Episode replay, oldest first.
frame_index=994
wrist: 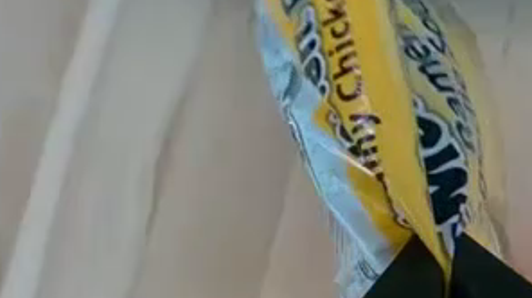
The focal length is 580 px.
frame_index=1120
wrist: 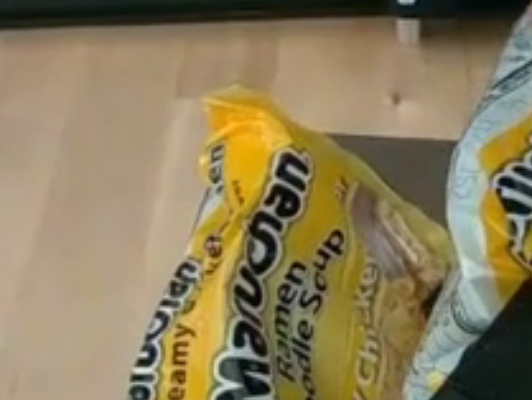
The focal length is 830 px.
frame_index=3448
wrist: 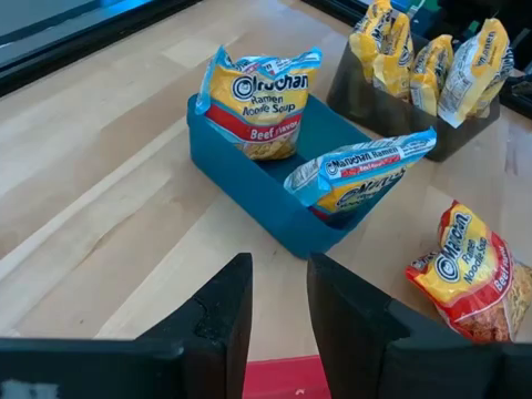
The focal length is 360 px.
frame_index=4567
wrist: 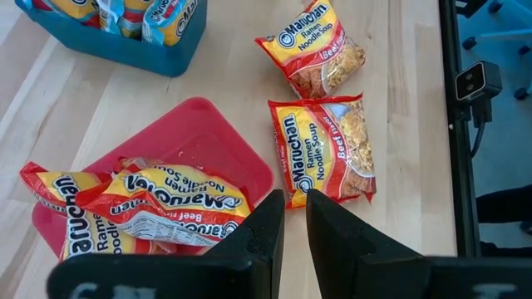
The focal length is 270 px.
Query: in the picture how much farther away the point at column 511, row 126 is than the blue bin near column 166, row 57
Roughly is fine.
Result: ~108 cm
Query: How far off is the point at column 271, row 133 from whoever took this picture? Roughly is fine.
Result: ~35 cm
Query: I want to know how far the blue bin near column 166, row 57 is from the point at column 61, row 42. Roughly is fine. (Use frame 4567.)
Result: ~15 cm
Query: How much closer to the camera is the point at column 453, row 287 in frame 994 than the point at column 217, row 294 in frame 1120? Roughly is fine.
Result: 14 cm
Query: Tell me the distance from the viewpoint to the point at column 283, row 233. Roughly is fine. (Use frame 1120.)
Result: ~24 cm
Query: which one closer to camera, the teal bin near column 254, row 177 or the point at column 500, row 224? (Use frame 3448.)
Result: the teal bin near column 254, row 177
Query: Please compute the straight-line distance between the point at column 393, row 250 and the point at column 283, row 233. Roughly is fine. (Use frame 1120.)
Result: ~5 cm
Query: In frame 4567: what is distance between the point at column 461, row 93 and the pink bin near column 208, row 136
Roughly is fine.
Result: ~36 cm
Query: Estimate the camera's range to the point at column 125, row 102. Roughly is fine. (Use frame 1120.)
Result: ~42 cm
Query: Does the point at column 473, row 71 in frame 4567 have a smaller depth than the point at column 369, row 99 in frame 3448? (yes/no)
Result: yes
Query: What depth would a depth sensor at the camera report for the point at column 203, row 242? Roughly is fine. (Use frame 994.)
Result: ~24 cm
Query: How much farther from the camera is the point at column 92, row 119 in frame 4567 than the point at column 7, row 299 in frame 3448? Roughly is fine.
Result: 8 cm
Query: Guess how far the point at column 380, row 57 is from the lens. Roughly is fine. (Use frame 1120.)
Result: ~41 cm
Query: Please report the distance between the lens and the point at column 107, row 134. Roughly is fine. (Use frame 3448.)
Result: ~35 cm
